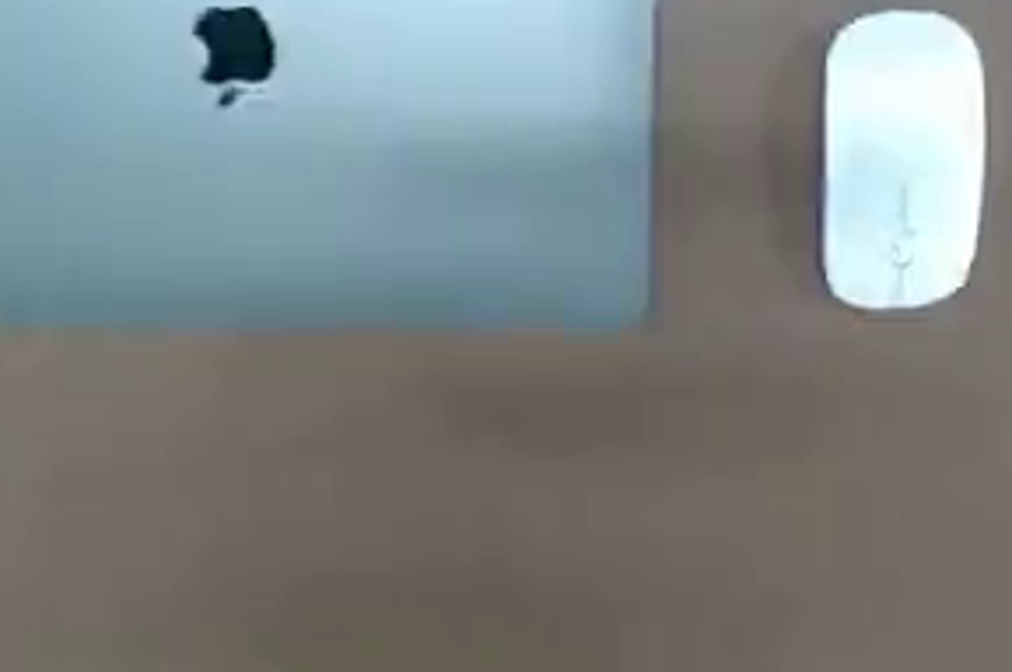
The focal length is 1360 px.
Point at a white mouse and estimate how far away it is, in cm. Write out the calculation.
Pixel: (905, 159)
Endpoints: (903, 12), (903, 309)
Size in pixels = 309 - 12 = 297 px
Physical size: about 11.2 cm
Distance = focal length * physical size / size in pixels = 1360 * 11.2 / 297 = 51.3 cm
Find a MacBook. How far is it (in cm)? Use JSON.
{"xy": [232, 29], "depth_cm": 49.3}
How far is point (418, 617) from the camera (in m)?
0.564
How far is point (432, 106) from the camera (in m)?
0.502
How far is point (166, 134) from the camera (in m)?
0.504
